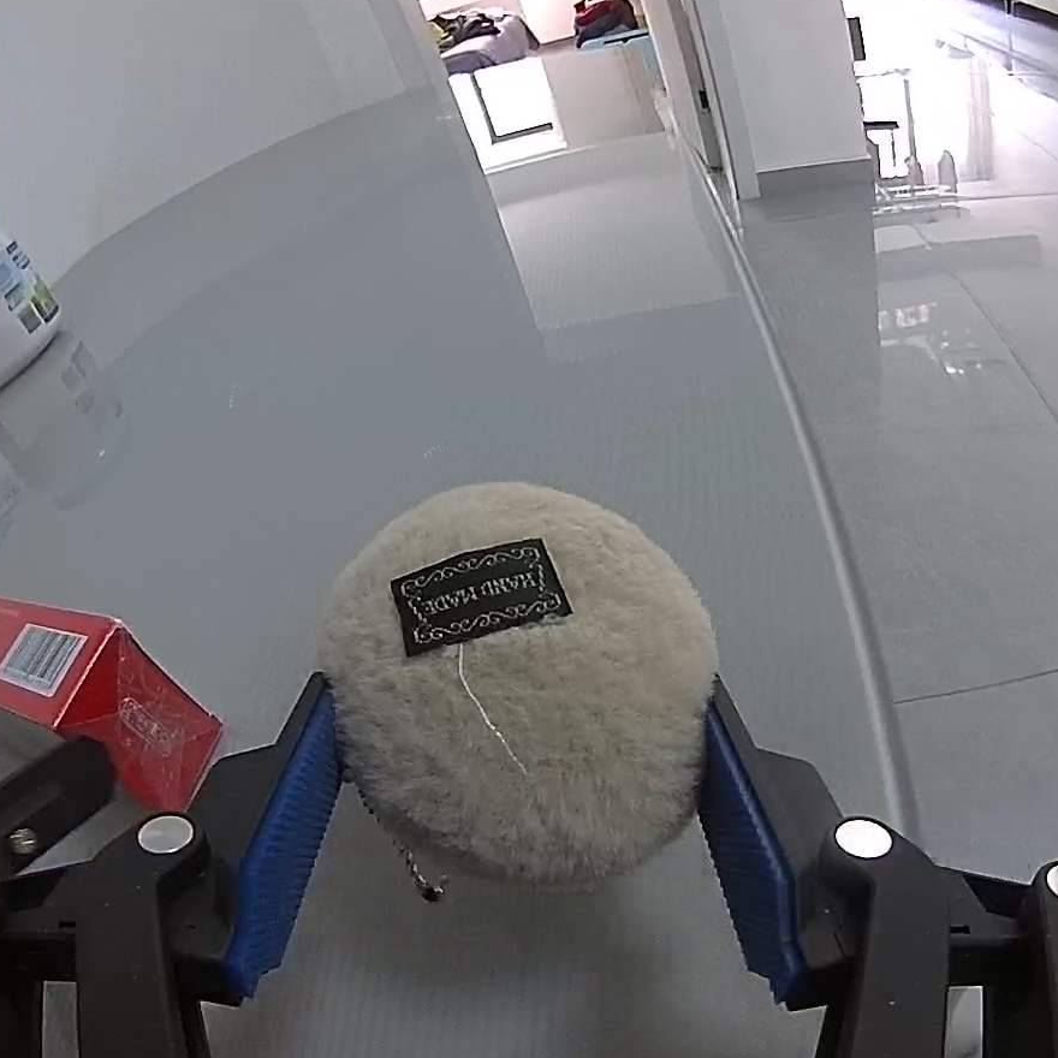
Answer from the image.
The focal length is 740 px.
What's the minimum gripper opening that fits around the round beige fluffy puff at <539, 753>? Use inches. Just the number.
2.3

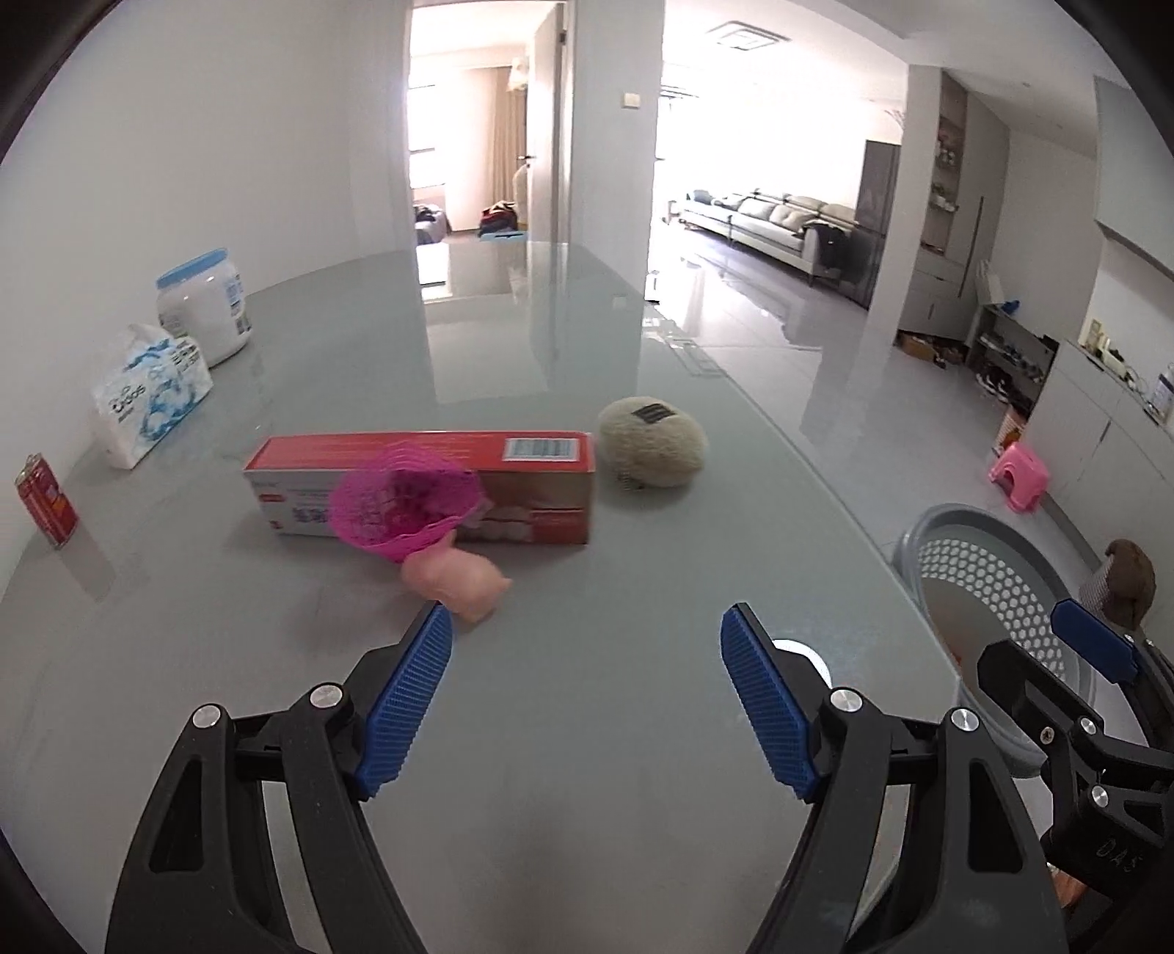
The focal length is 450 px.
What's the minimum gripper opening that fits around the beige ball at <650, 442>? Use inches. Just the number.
2.8

